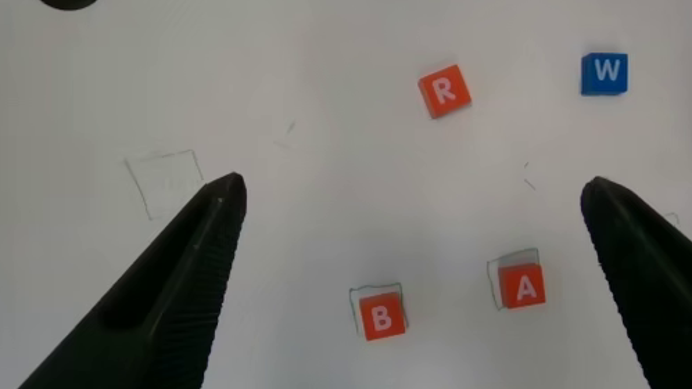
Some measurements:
Seen from the camera, point 61,219 lies at a depth of 341 millimeters.
Point 312,206 has a depth from the camera of 342 millimeters.
From the lens, point 280,141 is about 342 millimeters away.
A string stretched from point 137,151 to point 431,18 would measure 242 millimeters.
The camera is separated from point 264,377 by 341 millimeters.
The camera is separated from point 137,151 by 341 millimeters.
As far as I can tell, point 569,116 is 344 millimeters from the camera.
